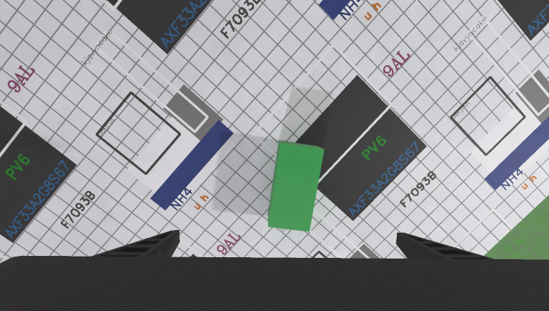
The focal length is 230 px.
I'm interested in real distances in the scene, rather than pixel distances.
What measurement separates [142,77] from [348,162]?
0.172 metres

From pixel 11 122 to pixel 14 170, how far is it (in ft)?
0.122

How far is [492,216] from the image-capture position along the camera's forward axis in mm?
199

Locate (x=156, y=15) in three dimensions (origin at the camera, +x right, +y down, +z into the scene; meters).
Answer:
(-0.084, -0.100, 0.164)

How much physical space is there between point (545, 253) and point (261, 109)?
72.03 inches

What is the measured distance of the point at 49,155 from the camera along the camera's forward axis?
17.5 centimetres

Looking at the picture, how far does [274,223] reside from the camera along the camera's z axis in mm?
168

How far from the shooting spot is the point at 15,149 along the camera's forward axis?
174 millimetres

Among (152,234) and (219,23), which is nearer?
(219,23)

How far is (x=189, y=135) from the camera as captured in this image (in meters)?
0.178

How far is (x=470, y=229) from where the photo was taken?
0.200 m

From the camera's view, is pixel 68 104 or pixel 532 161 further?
pixel 532 161

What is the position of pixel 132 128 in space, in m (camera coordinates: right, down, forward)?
(-0.109, -0.021, 0.175)

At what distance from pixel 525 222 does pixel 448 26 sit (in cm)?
156.8

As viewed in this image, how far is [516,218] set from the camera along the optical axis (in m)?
0.201

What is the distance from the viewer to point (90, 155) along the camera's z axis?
0.579 feet

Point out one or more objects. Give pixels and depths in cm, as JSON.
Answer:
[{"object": "block", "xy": [294, 186], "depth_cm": 16.5}]
